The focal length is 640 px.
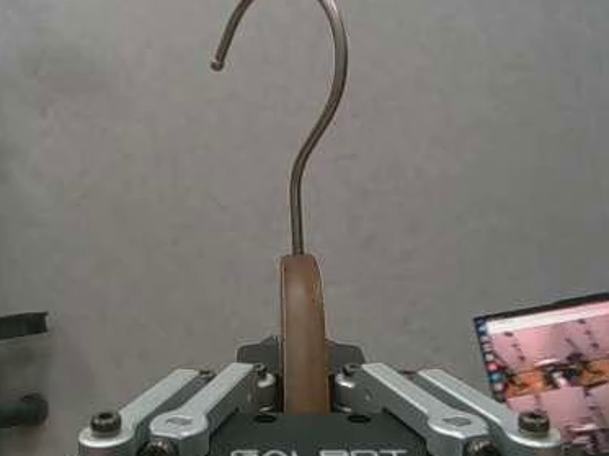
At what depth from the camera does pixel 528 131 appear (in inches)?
46.93

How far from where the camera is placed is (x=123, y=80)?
4.132 ft

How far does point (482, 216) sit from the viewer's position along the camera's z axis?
118.7 centimetres

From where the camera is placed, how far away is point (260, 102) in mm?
1234

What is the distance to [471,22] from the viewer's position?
3.984 feet

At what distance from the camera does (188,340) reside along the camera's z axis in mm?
1210

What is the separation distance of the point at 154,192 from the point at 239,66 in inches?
11.61

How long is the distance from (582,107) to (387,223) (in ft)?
1.345

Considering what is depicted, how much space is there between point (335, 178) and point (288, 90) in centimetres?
19.5

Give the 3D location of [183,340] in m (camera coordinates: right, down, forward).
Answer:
(-0.229, 0.214, 1.211)

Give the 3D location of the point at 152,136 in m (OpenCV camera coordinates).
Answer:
(-0.299, -0.181, 1.246)

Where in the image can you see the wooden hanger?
(301, 334)

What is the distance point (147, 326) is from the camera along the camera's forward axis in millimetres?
1219

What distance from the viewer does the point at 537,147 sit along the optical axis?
118.9cm

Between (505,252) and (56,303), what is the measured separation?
2.813ft
